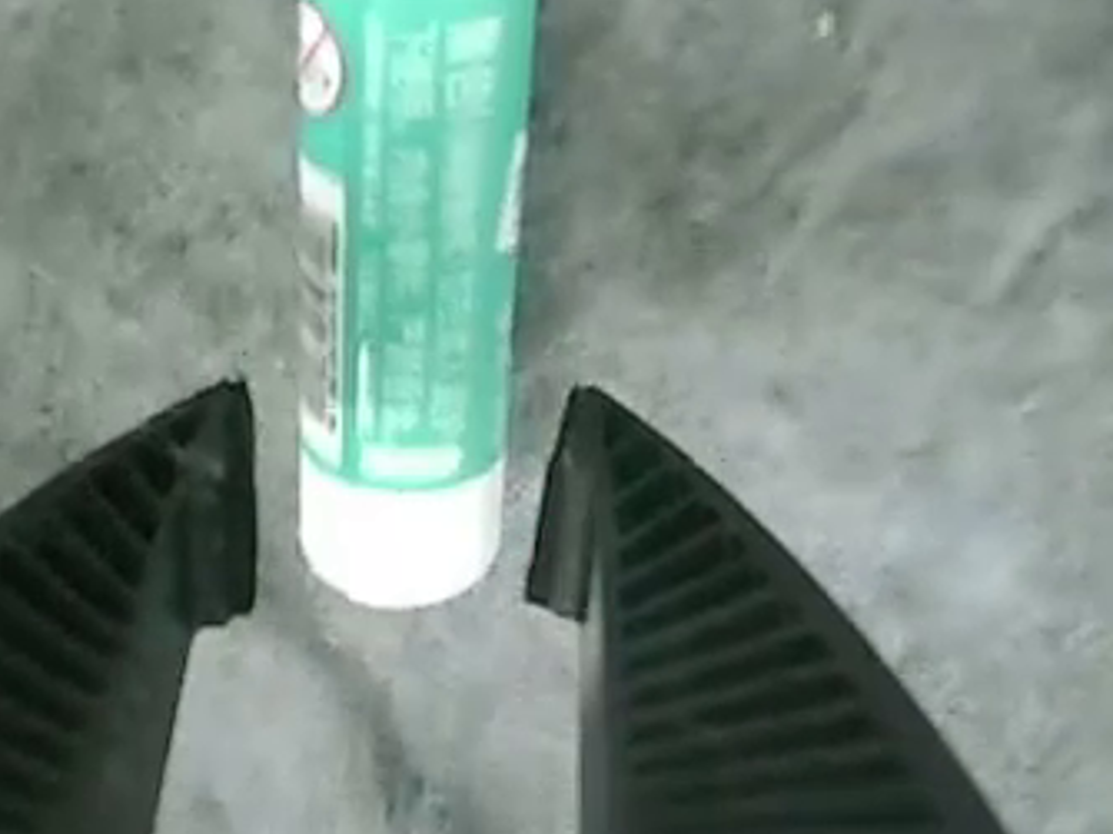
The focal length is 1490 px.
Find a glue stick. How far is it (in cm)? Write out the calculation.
Pixel: (423, 64)
Endpoints: (300, 129), (529, 129)
Size in the image = 529 - 300 = 229 px
Physical size ≈ 2.0 cm
Depth = focal length · physical size / size in the image = 1490 · 2.0 / 229 = 13.0 cm
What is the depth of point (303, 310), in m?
0.14
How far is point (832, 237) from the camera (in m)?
0.14
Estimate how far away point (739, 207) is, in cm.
14.3
